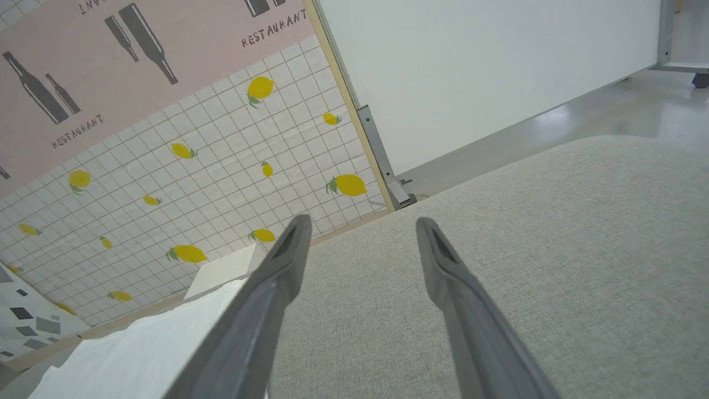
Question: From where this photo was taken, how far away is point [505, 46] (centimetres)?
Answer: 89.1 centimetres

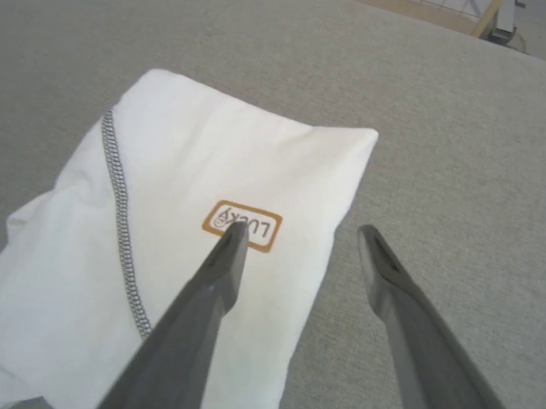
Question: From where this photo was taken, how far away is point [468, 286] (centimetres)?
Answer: 15.0 centimetres

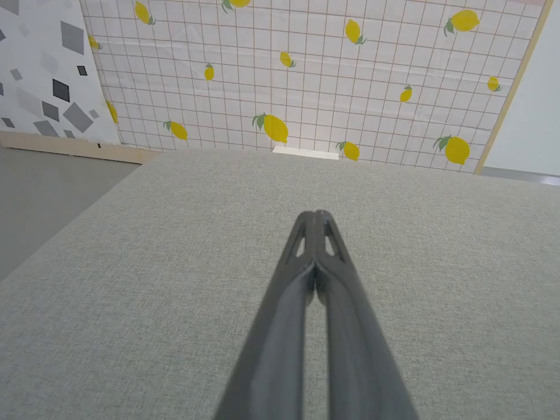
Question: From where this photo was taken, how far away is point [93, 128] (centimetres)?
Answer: 107.9 centimetres

